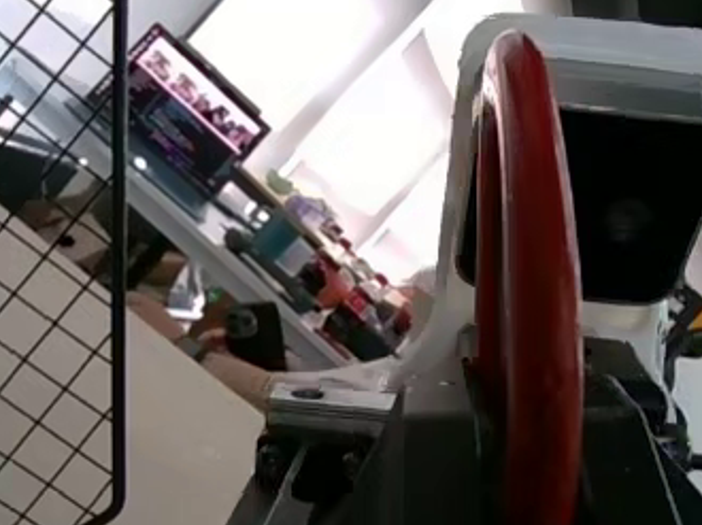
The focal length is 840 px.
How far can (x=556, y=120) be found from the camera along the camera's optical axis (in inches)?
2.87

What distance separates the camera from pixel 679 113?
12.8cm

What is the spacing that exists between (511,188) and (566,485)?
0.079 ft

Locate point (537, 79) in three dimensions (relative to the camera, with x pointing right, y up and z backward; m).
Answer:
(0.017, 0.016, -0.075)

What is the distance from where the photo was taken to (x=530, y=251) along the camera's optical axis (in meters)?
0.066

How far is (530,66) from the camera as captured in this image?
76 mm

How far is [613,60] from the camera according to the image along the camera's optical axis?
130 millimetres

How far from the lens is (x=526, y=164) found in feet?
0.223

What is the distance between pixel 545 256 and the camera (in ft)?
0.215

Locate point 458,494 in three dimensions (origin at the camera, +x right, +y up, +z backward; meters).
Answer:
(0.009, -0.018, -0.065)

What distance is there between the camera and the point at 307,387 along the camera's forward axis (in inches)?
6.26

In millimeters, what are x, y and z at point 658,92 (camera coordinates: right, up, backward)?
(48, 27, -131)

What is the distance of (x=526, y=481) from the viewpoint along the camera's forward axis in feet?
0.211
